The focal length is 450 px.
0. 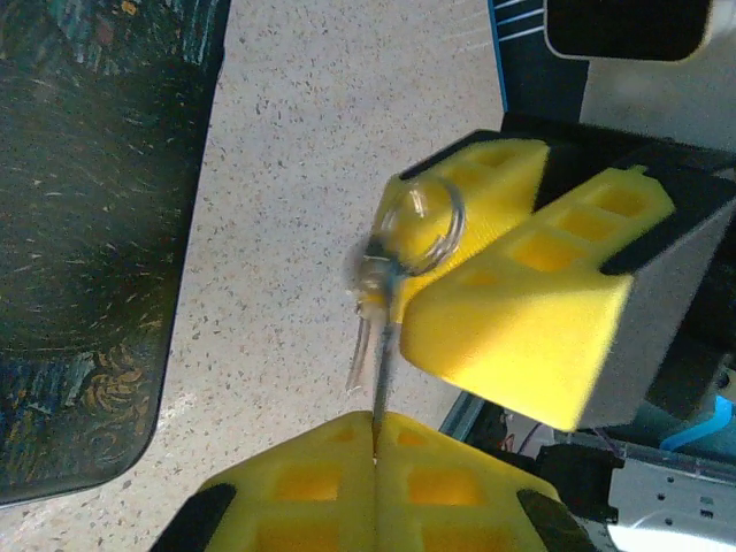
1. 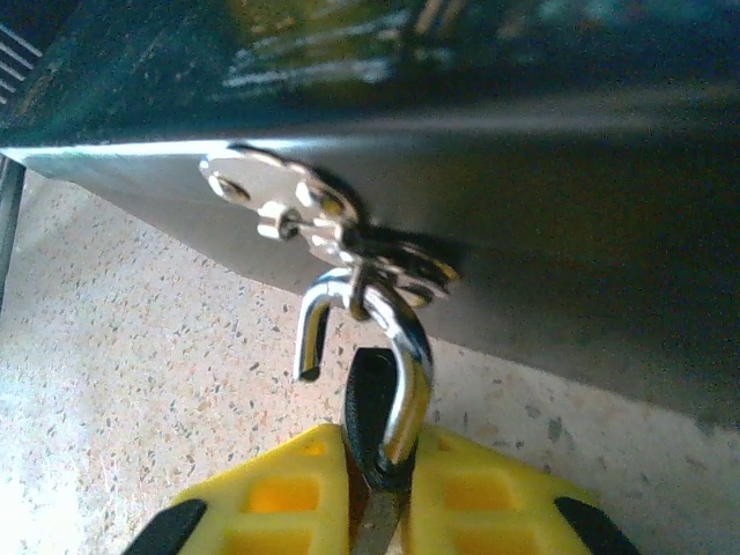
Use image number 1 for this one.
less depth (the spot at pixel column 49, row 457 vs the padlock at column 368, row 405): padlock at column 368, row 405
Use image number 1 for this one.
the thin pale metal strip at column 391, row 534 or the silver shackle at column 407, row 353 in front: silver shackle
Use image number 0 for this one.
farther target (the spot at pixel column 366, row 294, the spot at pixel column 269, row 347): spot at pixel column 269, row 347
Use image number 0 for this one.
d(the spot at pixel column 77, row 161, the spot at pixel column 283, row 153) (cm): 17.2
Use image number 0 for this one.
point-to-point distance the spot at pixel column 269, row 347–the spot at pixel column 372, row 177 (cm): 15.3
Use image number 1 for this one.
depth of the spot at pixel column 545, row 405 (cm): 9.9
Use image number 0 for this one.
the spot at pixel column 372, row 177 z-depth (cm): 34.1
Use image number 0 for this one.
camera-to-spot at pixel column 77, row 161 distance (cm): 10.3
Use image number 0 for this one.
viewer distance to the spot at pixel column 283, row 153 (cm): 26.8
